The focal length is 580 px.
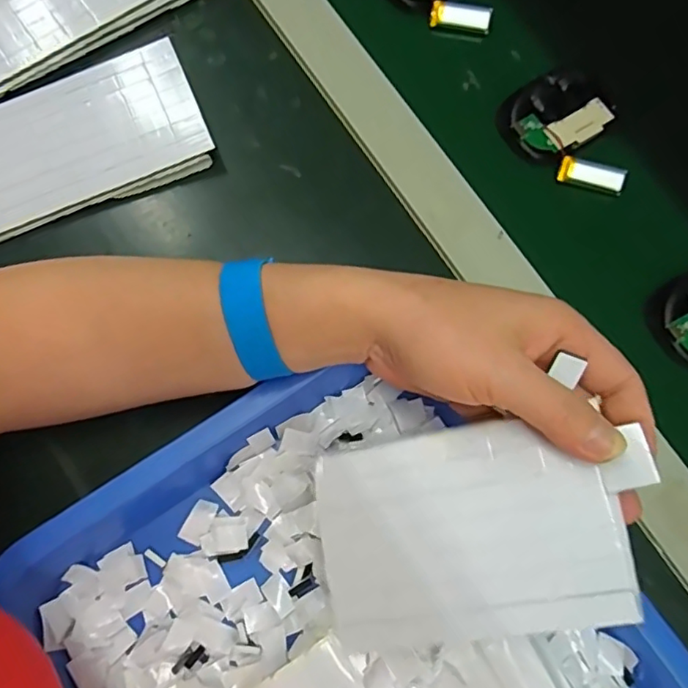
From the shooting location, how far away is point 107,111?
0.362m

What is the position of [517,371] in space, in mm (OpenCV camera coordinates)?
(69, 11, 230)

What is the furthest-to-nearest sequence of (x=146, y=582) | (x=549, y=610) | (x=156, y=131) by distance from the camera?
(x=156, y=131), (x=146, y=582), (x=549, y=610)

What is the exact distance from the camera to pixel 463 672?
0.267 meters

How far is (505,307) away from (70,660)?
0.265 metres

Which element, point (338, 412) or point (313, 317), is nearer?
point (313, 317)

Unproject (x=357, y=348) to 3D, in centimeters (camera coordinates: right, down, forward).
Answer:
(0.6, 0.2, 26.5)

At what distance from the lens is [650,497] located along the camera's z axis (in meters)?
0.324

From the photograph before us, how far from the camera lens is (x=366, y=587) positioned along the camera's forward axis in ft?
0.846

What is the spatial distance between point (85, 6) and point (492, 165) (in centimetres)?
29.4

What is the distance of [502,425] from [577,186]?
7.96 inches

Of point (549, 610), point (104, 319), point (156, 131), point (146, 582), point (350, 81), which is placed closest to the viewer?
point (549, 610)

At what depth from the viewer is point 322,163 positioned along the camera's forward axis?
37.0cm

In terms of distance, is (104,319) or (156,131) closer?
(104,319)

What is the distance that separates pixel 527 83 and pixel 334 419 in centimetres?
26.2

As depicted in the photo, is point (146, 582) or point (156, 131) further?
point (156, 131)

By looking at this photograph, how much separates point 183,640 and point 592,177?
359 mm

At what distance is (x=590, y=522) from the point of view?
0.771 feet

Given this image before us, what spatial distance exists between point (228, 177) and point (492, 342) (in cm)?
21.9

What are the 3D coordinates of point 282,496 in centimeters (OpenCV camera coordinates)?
(-3.3, 8.1, 30.7)

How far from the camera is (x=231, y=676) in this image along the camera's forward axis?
28.2 centimetres

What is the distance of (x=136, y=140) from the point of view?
14.10 inches

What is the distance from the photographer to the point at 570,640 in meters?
0.288
